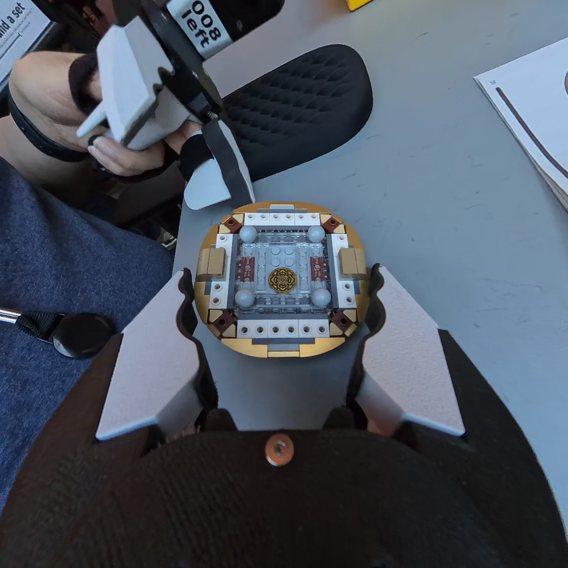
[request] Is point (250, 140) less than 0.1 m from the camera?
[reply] no
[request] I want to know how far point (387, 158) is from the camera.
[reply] Close to 0.18 m.
